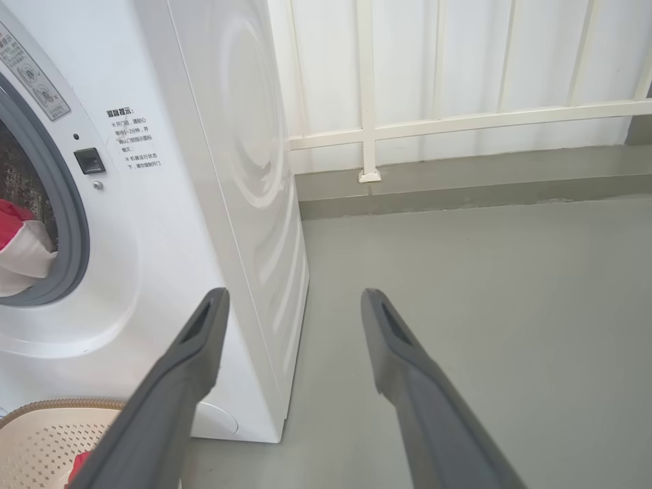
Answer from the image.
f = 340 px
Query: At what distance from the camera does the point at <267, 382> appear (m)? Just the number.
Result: 0.417
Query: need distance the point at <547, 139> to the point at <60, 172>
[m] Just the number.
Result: 1.273
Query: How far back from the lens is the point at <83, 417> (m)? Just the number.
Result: 0.423
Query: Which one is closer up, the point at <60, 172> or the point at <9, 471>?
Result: point at <60, 172>
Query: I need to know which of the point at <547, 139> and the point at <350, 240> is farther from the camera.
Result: point at <547, 139>
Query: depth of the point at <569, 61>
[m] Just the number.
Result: 0.944
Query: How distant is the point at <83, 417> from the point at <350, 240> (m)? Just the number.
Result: 0.680
